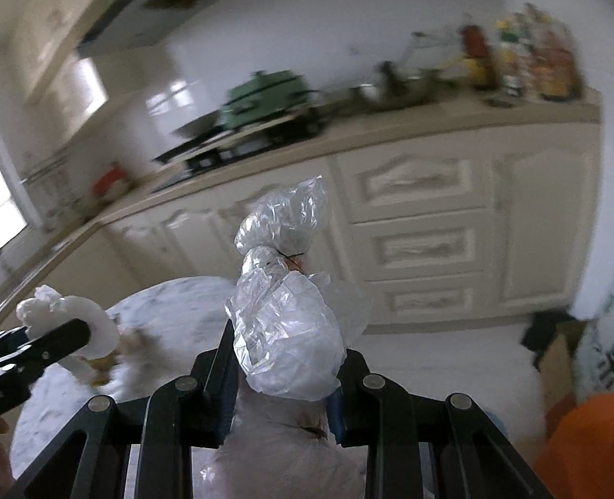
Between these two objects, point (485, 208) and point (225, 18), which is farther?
point (225, 18)

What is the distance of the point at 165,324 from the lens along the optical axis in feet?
1.407

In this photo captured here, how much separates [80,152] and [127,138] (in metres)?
0.409

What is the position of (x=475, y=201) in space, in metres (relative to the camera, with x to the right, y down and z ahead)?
(0.457, -0.127, 0.694)

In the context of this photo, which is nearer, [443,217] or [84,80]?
[443,217]

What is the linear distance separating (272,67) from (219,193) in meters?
0.679

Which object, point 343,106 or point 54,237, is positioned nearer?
point 343,106

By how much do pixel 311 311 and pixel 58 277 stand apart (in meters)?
1.455

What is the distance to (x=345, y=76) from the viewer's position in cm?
107.7

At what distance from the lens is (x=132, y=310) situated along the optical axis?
50.1 centimetres

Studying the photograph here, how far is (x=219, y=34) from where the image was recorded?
1.074 metres

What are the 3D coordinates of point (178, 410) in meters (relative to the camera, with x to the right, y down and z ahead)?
(-0.032, 0.042, 0.063)

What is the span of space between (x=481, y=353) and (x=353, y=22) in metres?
1.356

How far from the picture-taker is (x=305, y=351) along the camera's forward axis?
8.2cm

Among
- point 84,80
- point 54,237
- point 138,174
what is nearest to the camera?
point 84,80

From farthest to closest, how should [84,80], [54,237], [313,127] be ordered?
[54,237] → [84,80] → [313,127]

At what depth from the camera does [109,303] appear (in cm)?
124.5

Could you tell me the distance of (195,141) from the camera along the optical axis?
982mm

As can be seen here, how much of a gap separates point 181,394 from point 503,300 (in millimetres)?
1069

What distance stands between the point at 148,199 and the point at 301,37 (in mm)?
936

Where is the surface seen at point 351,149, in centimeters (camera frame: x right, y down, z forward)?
(11.6, -25.5, 71.7)

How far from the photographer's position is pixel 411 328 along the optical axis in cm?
107.7

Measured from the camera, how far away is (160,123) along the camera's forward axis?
4.765 feet
